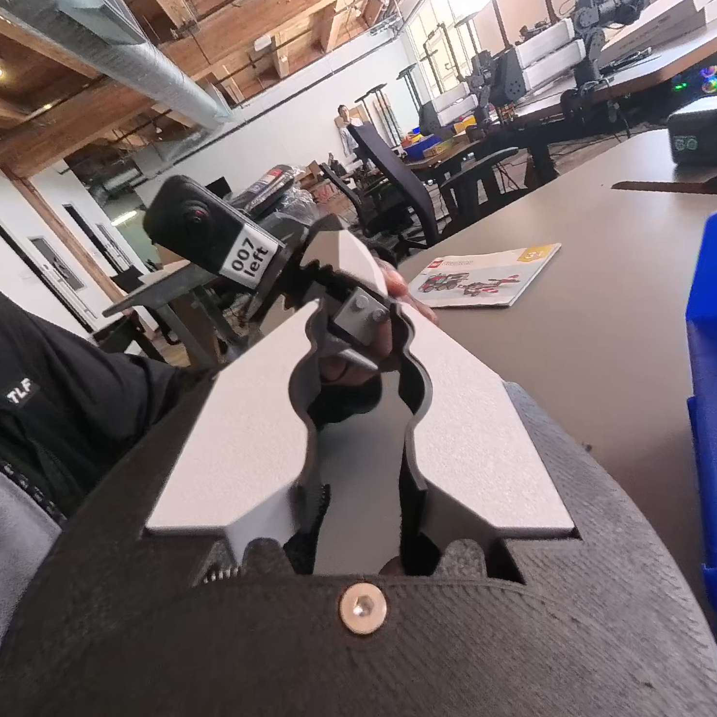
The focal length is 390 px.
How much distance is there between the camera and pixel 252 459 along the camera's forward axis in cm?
7.6

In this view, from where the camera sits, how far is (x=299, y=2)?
14.820 feet

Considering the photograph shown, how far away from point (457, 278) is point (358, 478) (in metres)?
0.309

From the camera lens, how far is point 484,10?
4.620m

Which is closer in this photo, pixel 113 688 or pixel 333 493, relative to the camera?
pixel 113 688

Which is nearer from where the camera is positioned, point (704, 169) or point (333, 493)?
point (333, 493)

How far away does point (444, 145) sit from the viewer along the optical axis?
2.346 metres

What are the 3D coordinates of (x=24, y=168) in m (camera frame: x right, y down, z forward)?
(-3.863, -2.204, 4.484)

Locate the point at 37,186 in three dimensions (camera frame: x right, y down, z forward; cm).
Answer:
(-401.9, -216.2, 486.4)

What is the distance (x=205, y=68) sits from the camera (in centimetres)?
463.1

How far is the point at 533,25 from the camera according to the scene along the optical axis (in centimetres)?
387.1

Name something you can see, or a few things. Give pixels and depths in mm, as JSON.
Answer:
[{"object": "printed booklet", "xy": [483, 277], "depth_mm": 472}, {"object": "table", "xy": [579, 353], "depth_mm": 294}, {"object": "brick", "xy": [360, 318], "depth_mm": 148}]

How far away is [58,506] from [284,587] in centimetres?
32.5

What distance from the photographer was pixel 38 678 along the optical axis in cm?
4.9

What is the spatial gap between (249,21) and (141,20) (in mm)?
1189

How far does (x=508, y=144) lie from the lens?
1622 millimetres
